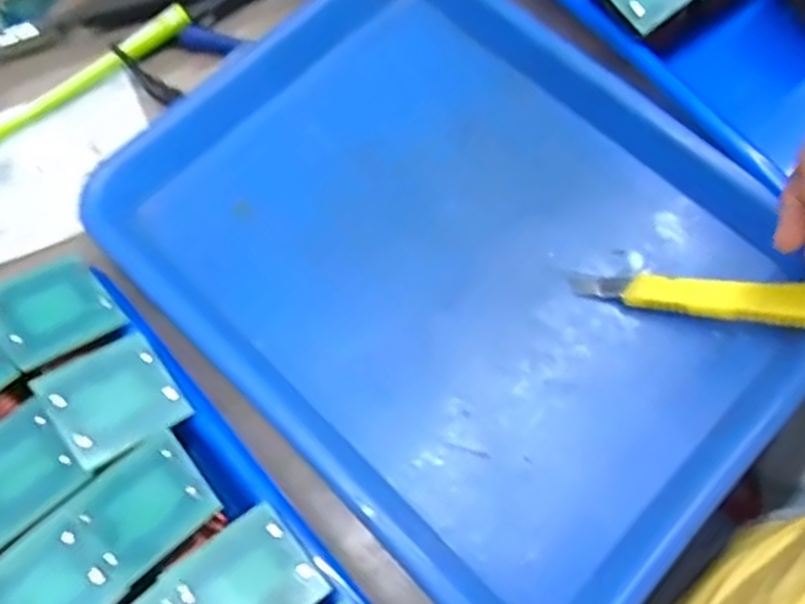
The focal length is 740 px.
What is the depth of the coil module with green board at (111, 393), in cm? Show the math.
Edges: (56, 430), (165, 367)
Physical span ≈ 5.3 cm
Span in the image = √((165 − 56)² + (430 − 367)²) = 126 px
Depth = focal length × physical span ÷ span in the image = 740 × 5.3 ÷ 126 = 31.1 cm
